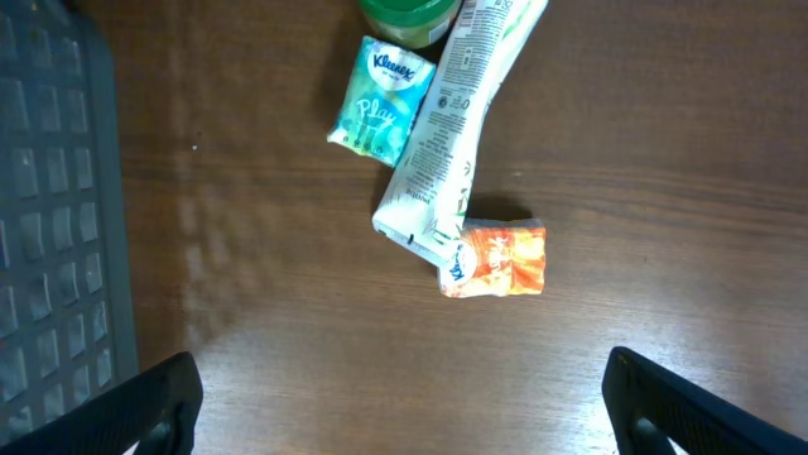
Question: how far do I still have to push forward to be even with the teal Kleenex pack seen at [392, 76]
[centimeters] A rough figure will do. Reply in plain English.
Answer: Only counting the approach direction, the teal Kleenex pack seen at [392, 76] is forward of the fingertip plane by 21 centimeters.

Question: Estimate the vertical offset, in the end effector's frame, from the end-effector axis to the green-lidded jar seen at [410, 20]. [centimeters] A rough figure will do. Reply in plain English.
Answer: The up/down move of the end effector in its own frame that lines it up with the green-lidded jar seen at [410, 20] is 8 centimeters up.

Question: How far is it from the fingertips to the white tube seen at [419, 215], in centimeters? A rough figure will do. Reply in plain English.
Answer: The gap between the jaw tips and the white tube seen at [419, 215] is about 19 centimeters.

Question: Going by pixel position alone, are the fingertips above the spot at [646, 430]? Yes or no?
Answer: Yes.

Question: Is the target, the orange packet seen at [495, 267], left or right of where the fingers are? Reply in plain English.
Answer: In the photo, the orange packet seen at [495, 267] is found to the right of the gripper.

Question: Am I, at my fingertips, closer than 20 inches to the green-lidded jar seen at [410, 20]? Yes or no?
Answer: Yes.

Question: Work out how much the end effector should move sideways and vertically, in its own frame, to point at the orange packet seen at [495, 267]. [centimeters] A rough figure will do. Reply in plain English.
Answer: To center the orange packet seen at [495, 267] on the tool axis, the gripper moves 6 centimeters right and 8 centimeters down.

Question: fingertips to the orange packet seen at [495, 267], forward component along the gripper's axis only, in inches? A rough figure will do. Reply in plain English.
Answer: The axial distance from the jaws to the orange packet seen at [495, 267] is 7 inches.

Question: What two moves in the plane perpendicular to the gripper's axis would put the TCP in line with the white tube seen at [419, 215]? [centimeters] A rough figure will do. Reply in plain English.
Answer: The alignment correction needed for the white tube seen at [419, 215] in the gripper's frame is 1 centimeter right and 4 centimeters down.

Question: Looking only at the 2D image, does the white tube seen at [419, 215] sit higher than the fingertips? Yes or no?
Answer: Yes.

